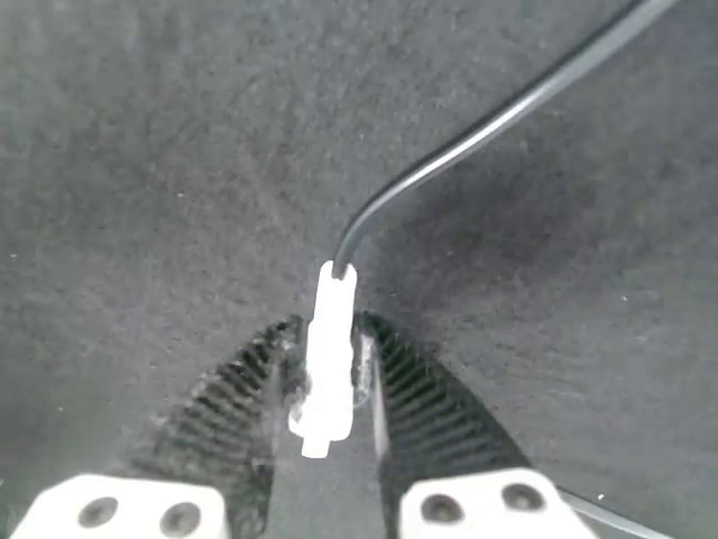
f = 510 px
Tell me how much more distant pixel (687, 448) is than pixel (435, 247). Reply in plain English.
1.8 inches farther.
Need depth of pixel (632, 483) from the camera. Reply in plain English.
7.7 inches.
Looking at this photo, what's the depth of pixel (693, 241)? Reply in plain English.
5.2 inches.
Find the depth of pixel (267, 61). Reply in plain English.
Its depth is about 4.4 inches.
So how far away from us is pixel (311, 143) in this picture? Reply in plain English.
Looks like 4.8 inches.
